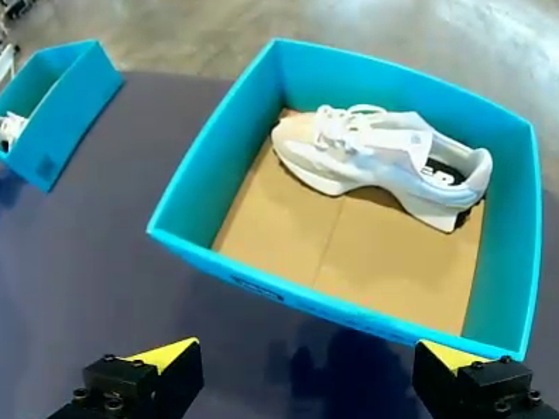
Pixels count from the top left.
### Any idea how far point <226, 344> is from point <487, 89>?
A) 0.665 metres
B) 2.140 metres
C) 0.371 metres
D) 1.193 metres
B) 2.140 metres

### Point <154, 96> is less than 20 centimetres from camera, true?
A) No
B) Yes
A) No

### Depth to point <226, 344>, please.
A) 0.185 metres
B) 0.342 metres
B) 0.342 metres

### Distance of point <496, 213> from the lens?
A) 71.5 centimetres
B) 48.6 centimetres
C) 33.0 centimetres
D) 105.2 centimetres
C) 33.0 centimetres

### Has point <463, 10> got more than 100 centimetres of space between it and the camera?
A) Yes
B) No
A) Yes

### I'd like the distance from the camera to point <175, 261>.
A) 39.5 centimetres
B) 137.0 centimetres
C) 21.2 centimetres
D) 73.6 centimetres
A) 39.5 centimetres

